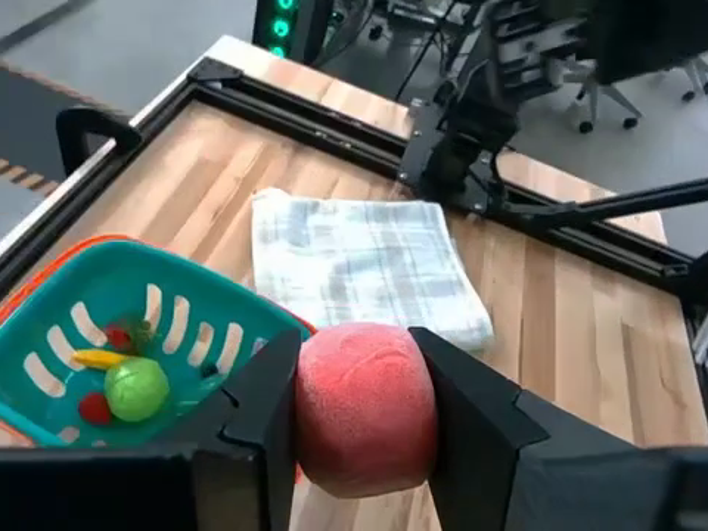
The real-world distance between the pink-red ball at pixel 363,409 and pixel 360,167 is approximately 0.60 metres.
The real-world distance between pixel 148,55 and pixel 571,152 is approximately 2.03 metres.
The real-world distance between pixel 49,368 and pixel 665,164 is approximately 2.91 metres.
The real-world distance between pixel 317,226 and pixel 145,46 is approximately 2.08 metres.
